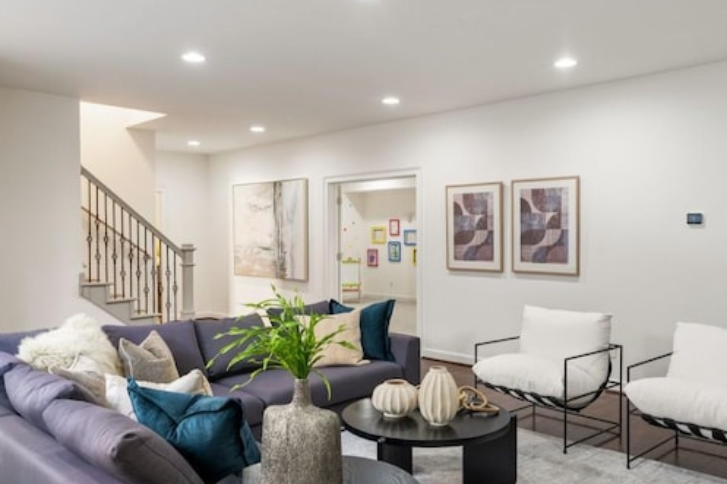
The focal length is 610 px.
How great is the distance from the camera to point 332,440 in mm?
1739

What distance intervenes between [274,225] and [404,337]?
440 centimetres

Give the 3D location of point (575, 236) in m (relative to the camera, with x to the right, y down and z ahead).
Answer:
(1.91, -0.05, 5.44)

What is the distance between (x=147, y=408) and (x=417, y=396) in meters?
1.51

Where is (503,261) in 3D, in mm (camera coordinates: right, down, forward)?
(1386, 188, 5978)

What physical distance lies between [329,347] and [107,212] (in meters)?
4.01

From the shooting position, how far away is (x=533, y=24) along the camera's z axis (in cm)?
382

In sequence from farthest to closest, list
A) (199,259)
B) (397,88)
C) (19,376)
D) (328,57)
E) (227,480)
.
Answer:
(199,259) > (397,88) > (328,57) > (19,376) > (227,480)

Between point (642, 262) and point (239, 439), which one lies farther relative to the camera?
point (642, 262)

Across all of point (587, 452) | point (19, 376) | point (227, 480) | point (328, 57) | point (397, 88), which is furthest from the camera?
point (397, 88)

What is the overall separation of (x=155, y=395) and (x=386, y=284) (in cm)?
573

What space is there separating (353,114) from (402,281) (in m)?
2.13

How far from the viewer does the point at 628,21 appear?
12.3ft

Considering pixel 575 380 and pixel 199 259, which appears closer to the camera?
pixel 575 380

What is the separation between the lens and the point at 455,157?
6402 millimetres

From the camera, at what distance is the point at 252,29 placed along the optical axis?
396 centimetres

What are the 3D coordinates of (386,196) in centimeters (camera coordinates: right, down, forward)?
(29, -56, 751)

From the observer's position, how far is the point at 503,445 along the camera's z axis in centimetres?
317

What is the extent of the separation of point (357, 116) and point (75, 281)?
336 cm

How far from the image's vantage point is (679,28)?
3.88m

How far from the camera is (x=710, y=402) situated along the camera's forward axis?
10.4 ft

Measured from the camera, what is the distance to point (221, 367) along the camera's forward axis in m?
3.99

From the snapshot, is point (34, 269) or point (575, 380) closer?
point (575, 380)
